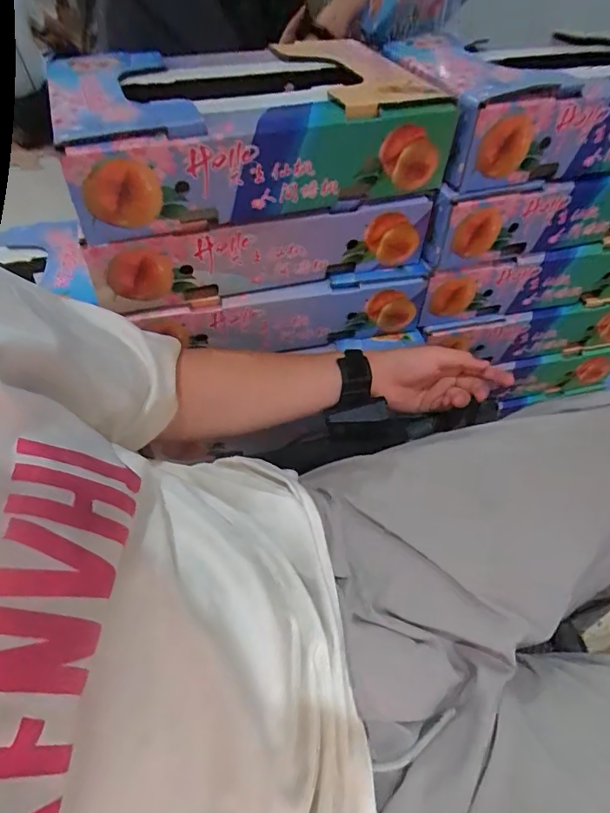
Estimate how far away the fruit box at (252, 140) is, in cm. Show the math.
Endpoints: (62, 156), (455, 101)
Actual size ~ 46.8 cm
Size in pixels = sqrt((455 - 62)**2 + (156 - 101)**2) = 397 px
Focal length ~ 490 px
Distance = focal length * actual size / size in pixels = 490 * 46.8 / 397 = 57.8 cm
